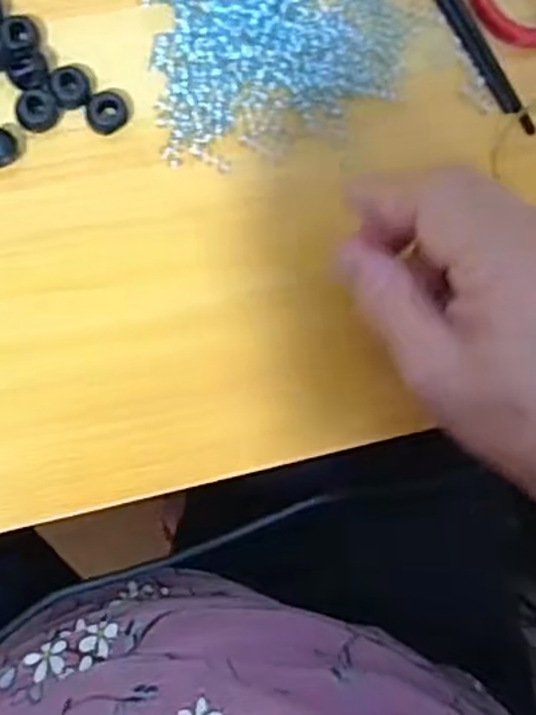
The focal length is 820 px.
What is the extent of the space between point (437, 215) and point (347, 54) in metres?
0.112

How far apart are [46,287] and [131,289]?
0.115ft

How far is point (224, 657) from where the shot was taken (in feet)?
1.091

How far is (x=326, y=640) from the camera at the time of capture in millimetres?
364

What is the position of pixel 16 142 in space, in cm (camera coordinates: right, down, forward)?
(-10.5, -8.9, 32.9)

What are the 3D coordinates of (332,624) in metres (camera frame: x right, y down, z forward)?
(0.028, 0.119, 0.377)

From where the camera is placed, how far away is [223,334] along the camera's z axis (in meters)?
0.343

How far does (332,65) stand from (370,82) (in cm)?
1.9

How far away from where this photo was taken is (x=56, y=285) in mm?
328

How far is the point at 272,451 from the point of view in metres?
0.344

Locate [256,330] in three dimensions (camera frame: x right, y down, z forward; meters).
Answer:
(-0.006, -0.012, 0.344)

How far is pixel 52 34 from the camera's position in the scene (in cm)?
34.1

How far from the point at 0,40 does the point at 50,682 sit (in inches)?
10.50

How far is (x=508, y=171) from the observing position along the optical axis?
0.376 meters

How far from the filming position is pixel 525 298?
269 mm

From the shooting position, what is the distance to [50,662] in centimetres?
34.8

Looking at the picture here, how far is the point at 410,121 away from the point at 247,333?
127mm

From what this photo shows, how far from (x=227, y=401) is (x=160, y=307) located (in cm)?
4.8
